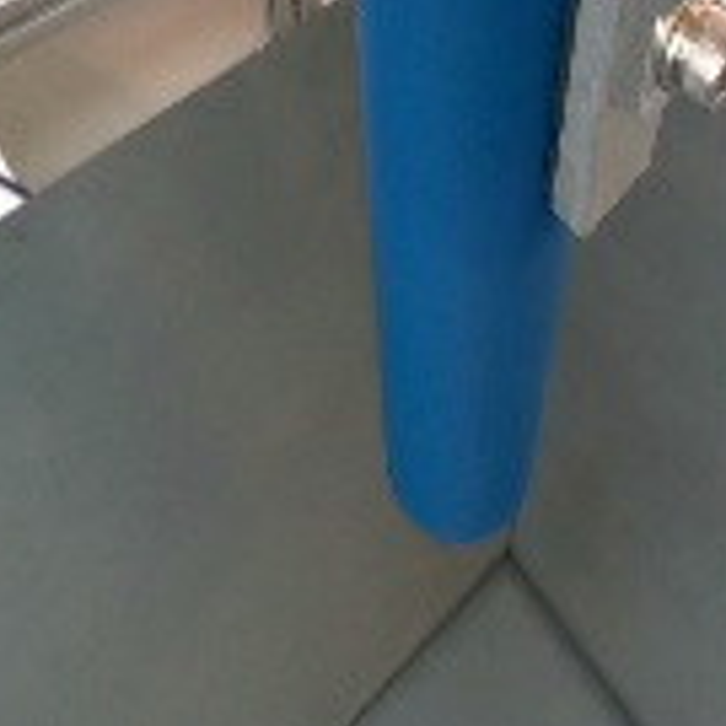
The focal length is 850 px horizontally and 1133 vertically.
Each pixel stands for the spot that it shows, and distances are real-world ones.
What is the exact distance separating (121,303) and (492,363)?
0.195 metres

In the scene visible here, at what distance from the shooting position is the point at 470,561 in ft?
1.305

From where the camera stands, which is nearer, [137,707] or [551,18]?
[551,18]

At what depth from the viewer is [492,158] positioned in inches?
5.28

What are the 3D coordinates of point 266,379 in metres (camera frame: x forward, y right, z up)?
(0.351, -0.039, -0.004)

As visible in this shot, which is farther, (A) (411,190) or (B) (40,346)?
(B) (40,346)

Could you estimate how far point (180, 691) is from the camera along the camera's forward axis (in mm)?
344

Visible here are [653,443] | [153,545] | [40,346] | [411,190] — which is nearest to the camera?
[411,190]

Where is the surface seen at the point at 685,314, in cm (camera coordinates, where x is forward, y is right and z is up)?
(35.4, 14.0, 1.5)

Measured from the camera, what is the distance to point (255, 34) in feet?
2.838

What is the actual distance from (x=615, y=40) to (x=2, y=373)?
0.856 feet

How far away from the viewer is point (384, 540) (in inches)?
14.82

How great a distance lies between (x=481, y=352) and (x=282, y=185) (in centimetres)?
19.6

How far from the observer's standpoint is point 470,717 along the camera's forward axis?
381mm

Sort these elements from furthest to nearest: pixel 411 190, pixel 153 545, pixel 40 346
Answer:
pixel 153 545
pixel 40 346
pixel 411 190

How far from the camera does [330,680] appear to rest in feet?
1.215

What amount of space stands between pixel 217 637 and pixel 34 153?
1.758 feet

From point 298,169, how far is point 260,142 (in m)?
0.018

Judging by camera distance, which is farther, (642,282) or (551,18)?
(642,282)

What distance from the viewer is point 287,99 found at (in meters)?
0.347

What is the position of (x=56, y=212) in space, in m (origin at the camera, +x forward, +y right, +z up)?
(0.315, -0.111, 0.042)

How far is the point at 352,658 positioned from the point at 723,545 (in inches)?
6.30

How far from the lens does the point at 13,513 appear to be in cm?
31.7
